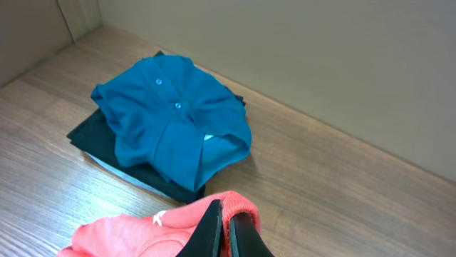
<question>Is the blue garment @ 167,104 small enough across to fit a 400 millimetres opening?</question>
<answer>yes</answer>
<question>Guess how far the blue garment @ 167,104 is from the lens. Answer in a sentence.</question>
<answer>The distance between the lens and the blue garment @ 167,104 is 429 millimetres.</answer>
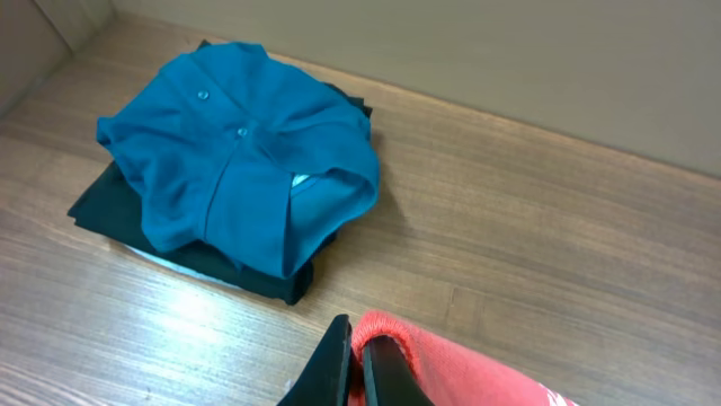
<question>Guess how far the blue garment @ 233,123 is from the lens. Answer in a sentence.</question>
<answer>The distance between the lens and the blue garment @ 233,123 is 381 millimetres.</answer>
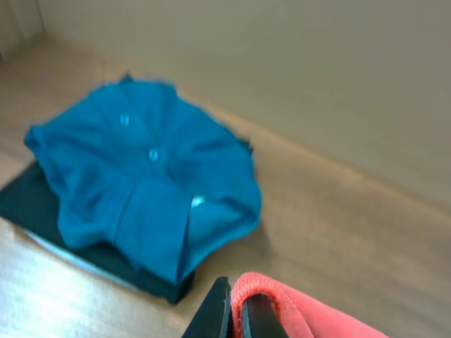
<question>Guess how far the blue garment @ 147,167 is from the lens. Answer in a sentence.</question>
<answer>The distance between the lens and the blue garment @ 147,167 is 392 millimetres.</answer>
